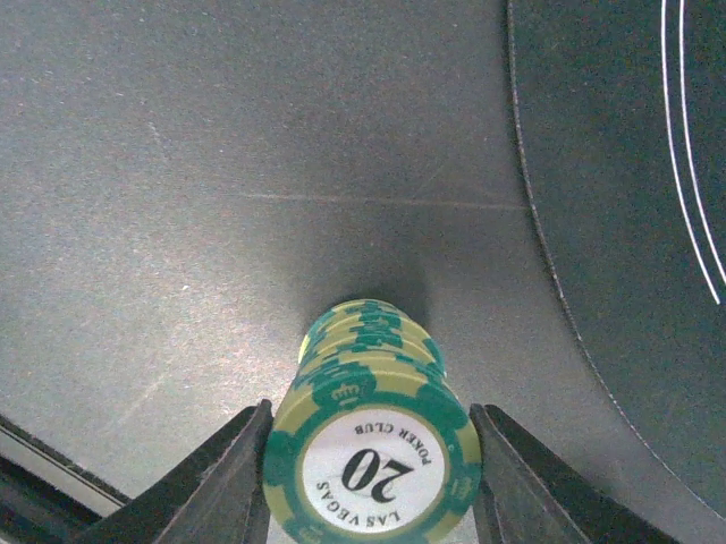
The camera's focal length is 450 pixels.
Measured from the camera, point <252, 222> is 5.4 inches away.
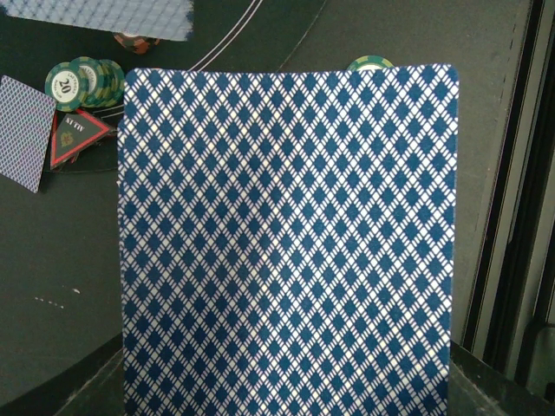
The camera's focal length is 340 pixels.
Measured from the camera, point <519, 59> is 9.6 inches away.
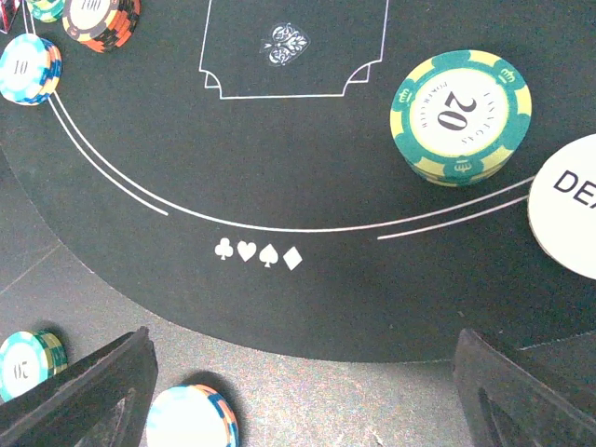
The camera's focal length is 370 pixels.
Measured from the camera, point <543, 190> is 4.6 inches away.
